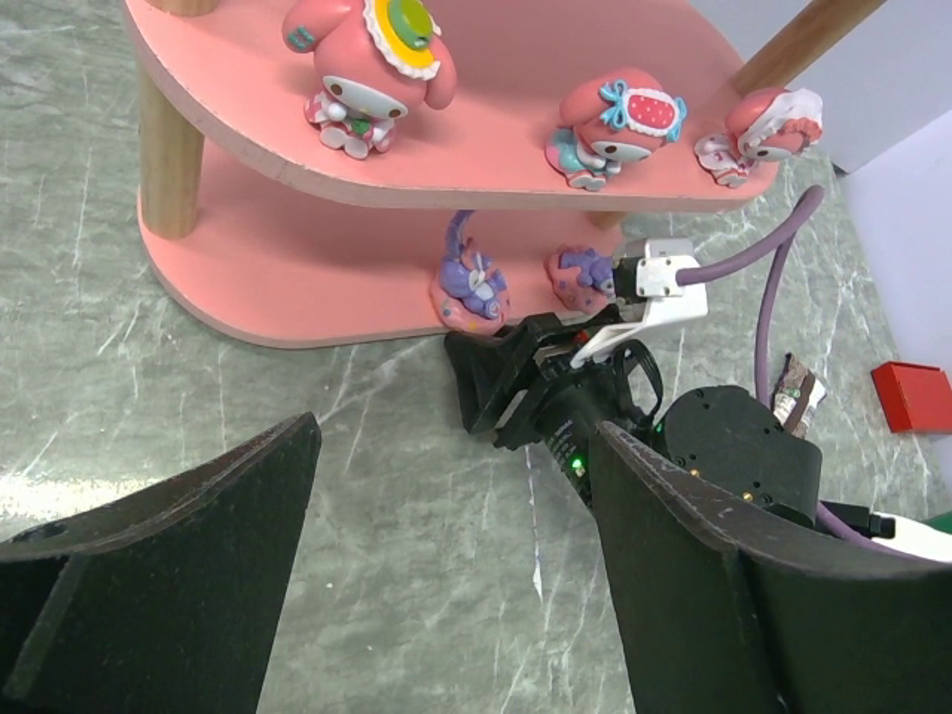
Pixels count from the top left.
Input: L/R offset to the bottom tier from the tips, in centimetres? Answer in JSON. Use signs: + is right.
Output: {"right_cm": -11.8}
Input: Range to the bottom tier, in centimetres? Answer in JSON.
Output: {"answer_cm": 38.1}
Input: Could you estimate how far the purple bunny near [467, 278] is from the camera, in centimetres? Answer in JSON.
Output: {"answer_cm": 39.1}
